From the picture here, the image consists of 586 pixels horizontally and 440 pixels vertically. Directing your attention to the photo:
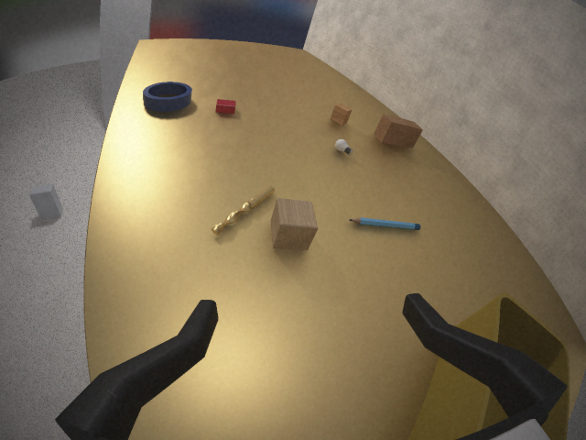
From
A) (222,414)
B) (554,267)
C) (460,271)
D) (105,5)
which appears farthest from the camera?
(105,5)

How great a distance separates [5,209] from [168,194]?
186.5 cm

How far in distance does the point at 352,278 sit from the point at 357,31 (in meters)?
0.909

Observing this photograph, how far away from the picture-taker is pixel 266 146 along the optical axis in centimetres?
42.1

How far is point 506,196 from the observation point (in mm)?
482

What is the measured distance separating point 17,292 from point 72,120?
1.740m

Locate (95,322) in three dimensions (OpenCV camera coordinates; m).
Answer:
(-0.168, 0.087, 0.179)

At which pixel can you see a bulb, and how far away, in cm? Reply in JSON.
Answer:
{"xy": [343, 147], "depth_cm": 45.6}

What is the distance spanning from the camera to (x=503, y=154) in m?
0.473

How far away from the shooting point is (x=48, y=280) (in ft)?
3.098

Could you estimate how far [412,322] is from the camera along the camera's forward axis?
9.7 cm

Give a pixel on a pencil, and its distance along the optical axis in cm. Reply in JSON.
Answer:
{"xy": [386, 224], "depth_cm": 35.2}

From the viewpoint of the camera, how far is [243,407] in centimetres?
17.2

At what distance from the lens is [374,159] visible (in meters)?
0.487

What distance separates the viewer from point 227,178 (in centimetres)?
34.5

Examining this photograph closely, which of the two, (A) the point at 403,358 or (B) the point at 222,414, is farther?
(A) the point at 403,358

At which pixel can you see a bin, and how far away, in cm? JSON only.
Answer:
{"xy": [468, 397], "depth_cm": 14.8}

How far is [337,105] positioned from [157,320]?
0.511m

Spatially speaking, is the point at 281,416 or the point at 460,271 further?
the point at 460,271

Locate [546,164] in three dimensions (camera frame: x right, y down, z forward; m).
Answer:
(0.519, -0.114, 0.383)

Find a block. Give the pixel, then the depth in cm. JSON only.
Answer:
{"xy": [293, 225], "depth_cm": 26.3}
